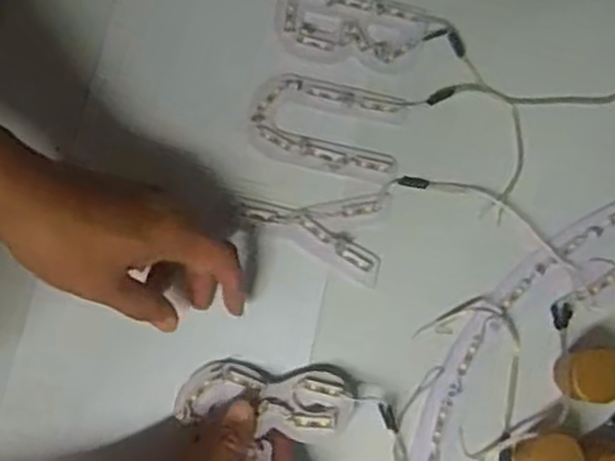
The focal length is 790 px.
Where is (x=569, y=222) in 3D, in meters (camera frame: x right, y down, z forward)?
(0.182, -0.005, 0.543)

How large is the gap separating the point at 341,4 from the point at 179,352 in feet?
0.895

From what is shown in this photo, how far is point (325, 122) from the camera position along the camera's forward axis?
558 millimetres

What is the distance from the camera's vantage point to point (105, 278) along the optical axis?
0.442 m

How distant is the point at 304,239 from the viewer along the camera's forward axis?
0.541 m

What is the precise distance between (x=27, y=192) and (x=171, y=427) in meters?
0.191

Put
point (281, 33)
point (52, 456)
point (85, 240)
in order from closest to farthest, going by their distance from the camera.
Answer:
point (85, 240) → point (52, 456) → point (281, 33)

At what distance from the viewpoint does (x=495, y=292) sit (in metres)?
0.533

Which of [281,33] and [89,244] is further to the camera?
[281,33]

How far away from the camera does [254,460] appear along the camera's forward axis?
48.6cm

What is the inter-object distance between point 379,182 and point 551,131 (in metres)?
0.131

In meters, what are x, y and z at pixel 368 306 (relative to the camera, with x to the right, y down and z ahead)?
(0.042, 0.052, 0.535)

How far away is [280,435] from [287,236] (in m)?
0.132

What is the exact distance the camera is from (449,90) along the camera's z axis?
56.2 cm

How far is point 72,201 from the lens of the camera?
1.360ft

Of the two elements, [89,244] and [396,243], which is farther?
[396,243]

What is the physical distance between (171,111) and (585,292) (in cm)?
31.1

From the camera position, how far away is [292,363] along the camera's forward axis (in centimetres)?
53.0

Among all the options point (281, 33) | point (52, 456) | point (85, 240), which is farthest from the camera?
point (281, 33)

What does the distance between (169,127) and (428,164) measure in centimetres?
18.2

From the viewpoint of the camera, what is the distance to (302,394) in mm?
509

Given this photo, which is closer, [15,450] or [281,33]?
[15,450]

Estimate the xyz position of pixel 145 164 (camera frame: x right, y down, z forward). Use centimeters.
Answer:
(-11.0, -4.5, 53.7)
